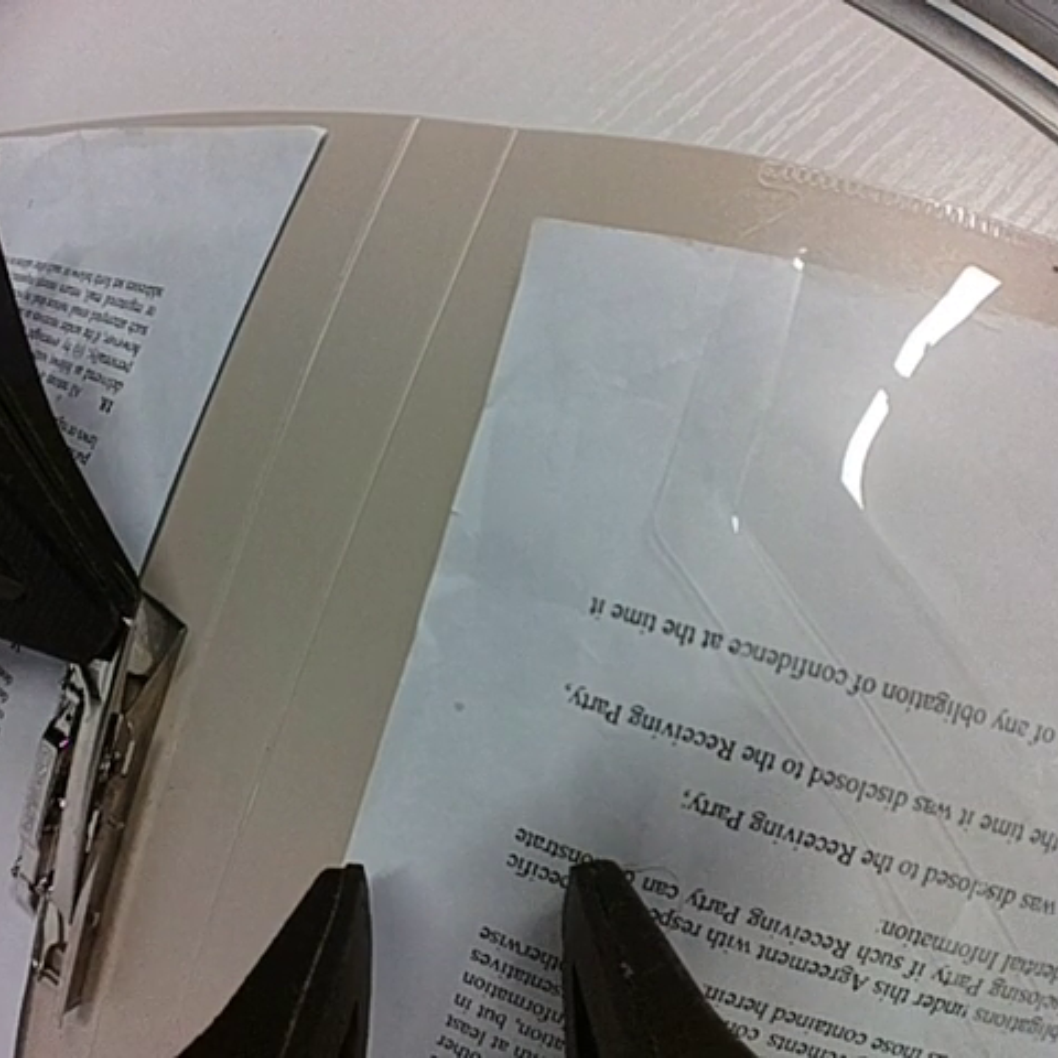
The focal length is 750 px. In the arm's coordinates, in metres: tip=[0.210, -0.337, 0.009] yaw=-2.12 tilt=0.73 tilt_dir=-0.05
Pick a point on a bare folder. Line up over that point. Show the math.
Bare folder: at (355, 441)
Going straight down, the gripper lands at: (475, 895)
Gap right in the image ≈ -0.021 m
Gap up in the image ≈ 0.068 m
Image right, in the arm's axes = (cos(yaw), sin(yaw)) = (cos(-2.12), sin(-2.12)) = (-0.522, -0.853)
Image up, in the arm's axes = (-sin(yaw), cos(yaw)) = (0.853, -0.522)
Move = gap right × image right + gap up × image up = -0.021 × (-0.522, -0.853) + 0.068 × (0.853, -0.522) = (0.069, -0.018) m
New position = tip + move = (0.210, -0.337) + (0.069, -0.018) = (0.279, -0.355) m
Distance to move = √(0.069² + (-0.018)²) = 0.071 m
Already lined up (within 0.02 m)? 0.071 ≥ 0.02, so no
